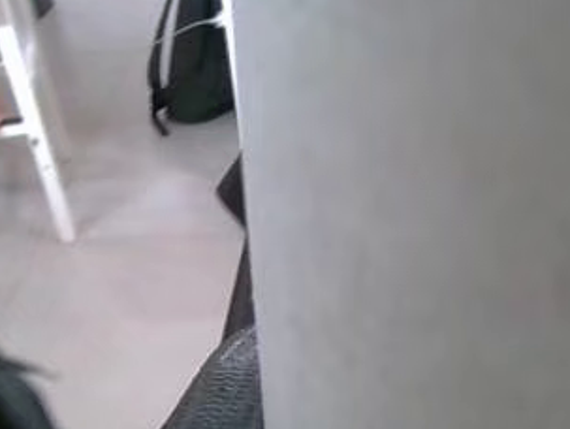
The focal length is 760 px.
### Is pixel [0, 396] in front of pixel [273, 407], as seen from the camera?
No.

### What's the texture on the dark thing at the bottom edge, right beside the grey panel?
fine wavy ridges

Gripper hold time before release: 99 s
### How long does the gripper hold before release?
The gripper holds for 99 s before release.

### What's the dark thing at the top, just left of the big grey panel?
a backpack

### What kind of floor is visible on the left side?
It's a plain, pale floor with a slightly pinkish-beige tint.

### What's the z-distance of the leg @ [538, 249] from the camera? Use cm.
About 4.8 centimetres.

